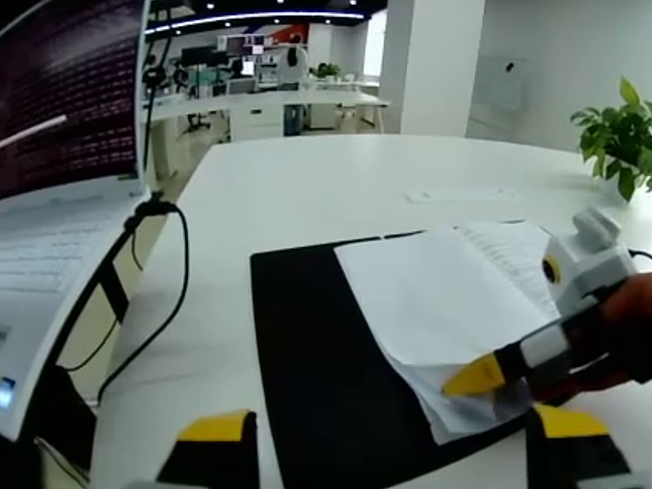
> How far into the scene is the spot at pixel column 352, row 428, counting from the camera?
21.8 cm
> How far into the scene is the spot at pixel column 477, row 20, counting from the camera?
226.8 cm
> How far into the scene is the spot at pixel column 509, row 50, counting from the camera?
258.9 cm
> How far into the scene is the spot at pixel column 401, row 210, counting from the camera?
54.6 cm
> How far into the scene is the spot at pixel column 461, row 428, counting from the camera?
20.4 cm
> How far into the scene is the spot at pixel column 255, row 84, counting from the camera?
373.9 cm
